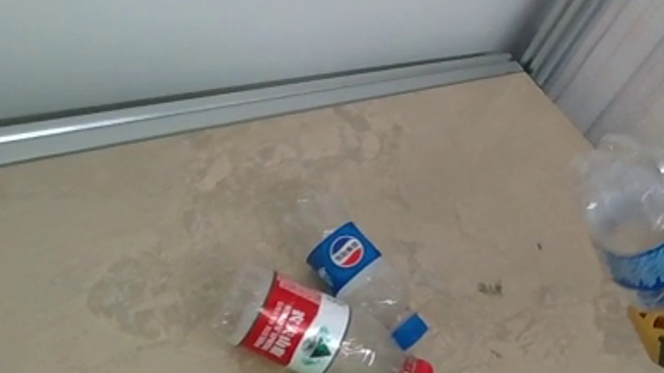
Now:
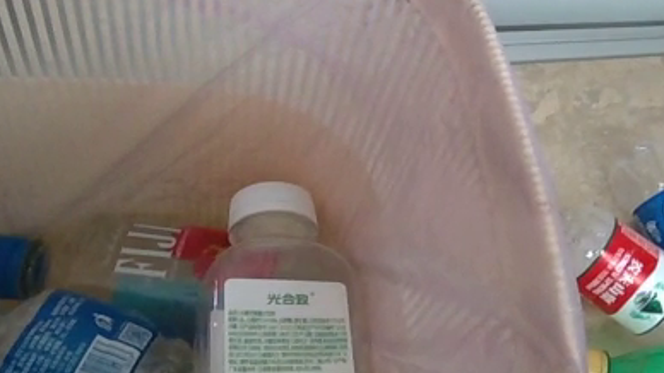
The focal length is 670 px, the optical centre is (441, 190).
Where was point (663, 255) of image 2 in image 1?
[325, 300]
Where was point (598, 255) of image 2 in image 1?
[258, 313]
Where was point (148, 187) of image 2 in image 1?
out of view
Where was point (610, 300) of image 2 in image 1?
[279, 353]
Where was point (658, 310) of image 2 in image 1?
[326, 353]
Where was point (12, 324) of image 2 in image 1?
out of view
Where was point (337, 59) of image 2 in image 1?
out of view
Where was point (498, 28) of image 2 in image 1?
[170, 97]
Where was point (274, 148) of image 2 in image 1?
out of view
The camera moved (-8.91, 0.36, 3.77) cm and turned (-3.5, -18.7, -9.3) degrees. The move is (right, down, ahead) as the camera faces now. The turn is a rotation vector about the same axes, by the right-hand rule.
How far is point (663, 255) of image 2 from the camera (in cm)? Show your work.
Match in image 1: (325, 300)
Lens distortion: small
With the camera's turn undone = (325, 300) rotated by (3.5, 18.7, 9.3) degrees = (532, 255)
Disparity in x = 532 - 663 = -131 px
Pixels from centre = 532 - 441 = 91 px
Depth = (focal length * move right - pixels from centre * move ahead) / disparity = (670 * (-8.91) - 91 * 3.77) / (-131) = (-5969.7 - 343.07) / (-131) = -6312.77 / (-131) = 48.2 cm
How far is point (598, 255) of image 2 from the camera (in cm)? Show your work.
Match in image 1: (258, 313)
Lens distortion: small
With the camera's turn undone = (258, 313) rotated by (3.5, 18.7, 9.3) degrees = (467, 255)
Disparity in x = 467 - 598 = -131 px
Pixels from centre = 467 - 441 = 26 px
Depth = (focal length * move right - pixels from centre * move ahead) / disparity = (670 * (-8.91) - 26 * 3.77) / (-131) = (-5969.7 - 98.02) / (-131) = -6067.72 / (-131) = 46.3 cm
